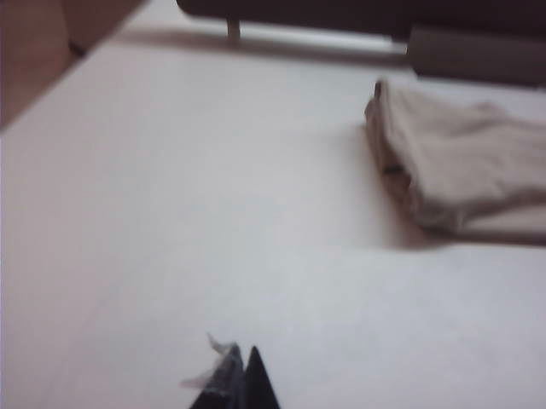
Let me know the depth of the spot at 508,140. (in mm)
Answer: 465 mm.
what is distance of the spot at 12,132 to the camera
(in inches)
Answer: 16.4 in.
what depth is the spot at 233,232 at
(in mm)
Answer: 325 mm.
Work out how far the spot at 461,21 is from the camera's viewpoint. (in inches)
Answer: 27.0 in.
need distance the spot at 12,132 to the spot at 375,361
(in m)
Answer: 0.427 m.
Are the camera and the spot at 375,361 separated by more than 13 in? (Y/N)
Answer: N.
